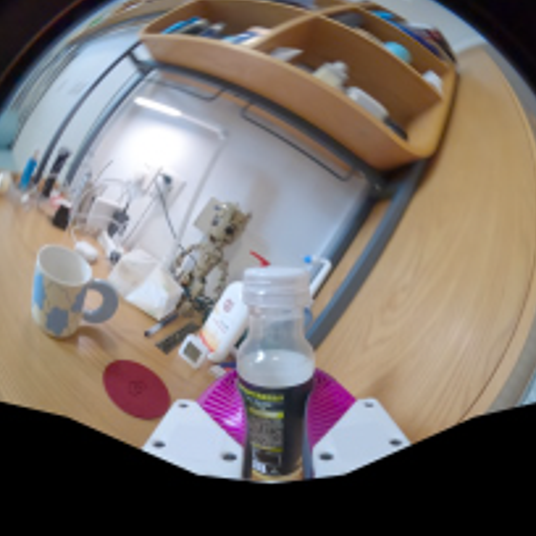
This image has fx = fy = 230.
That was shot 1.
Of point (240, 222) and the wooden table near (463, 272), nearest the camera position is the wooden table near (463, 272).
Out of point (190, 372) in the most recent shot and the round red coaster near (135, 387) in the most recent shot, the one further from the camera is point (190, 372) in the most recent shot.
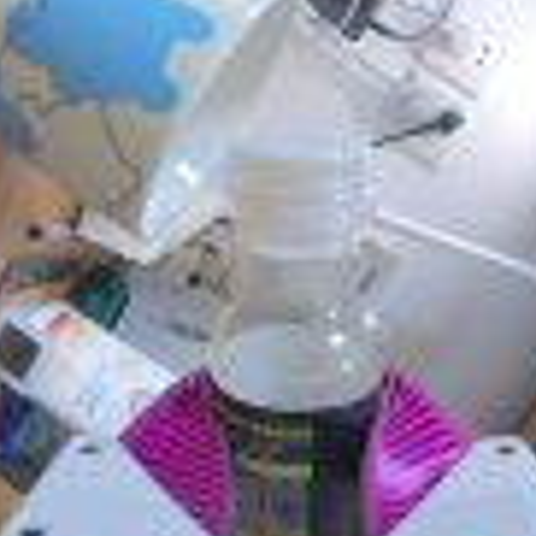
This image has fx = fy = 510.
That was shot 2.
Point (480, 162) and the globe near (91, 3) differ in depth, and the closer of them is the globe near (91, 3).
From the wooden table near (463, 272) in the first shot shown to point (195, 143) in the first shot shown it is 665 mm.
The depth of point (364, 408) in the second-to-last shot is 84 mm.
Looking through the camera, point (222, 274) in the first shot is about 461 mm away.
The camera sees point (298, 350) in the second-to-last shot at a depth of 107 mm.
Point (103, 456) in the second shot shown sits 99 mm from the camera.
